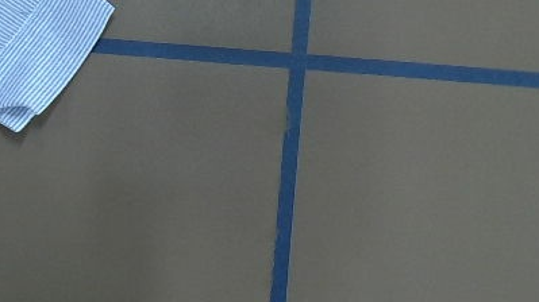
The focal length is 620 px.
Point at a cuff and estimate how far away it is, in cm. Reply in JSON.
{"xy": [20, 47], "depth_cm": 39.4}
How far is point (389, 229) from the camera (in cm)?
38.5
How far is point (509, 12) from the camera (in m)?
0.39
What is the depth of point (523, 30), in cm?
39.2
